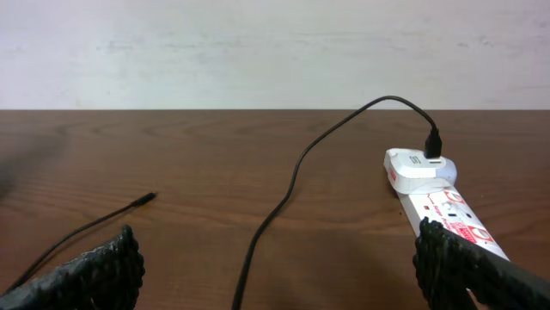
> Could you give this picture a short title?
Black cables on a wooden table
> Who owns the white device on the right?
Can't tell from the photo
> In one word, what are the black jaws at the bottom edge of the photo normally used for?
Gripping
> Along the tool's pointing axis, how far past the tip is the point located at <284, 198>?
About 0.237 m.
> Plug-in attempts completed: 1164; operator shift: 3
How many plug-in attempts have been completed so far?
So far, 1164 plug-in attempts have been completed.
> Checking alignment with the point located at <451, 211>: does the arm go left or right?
Right.
